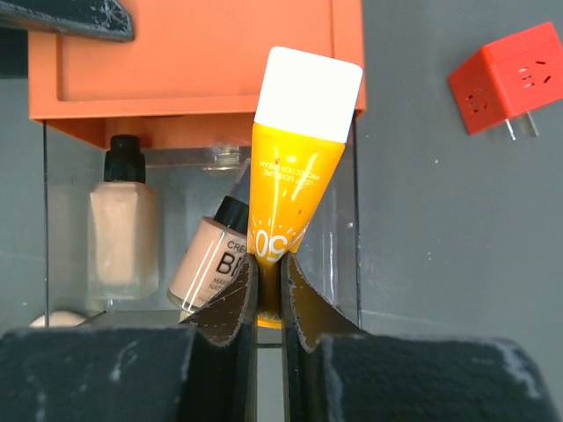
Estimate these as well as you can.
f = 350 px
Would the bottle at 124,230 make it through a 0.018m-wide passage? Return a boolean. False
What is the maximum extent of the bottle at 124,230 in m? The span of the bottle at 124,230 along its longest direction is 0.099m.
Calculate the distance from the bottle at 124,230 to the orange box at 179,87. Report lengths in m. Measured in 3D, the distance from the bottle at 124,230 to the orange box at 179,87 is 0.089m.
